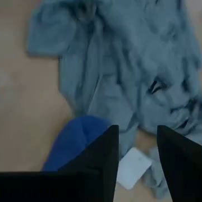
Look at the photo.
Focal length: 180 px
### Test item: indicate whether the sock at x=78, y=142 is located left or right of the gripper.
Left

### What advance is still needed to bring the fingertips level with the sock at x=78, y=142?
8.1 cm

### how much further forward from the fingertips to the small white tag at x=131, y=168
10.8 cm

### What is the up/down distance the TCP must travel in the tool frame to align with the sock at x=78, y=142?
5.7 cm down

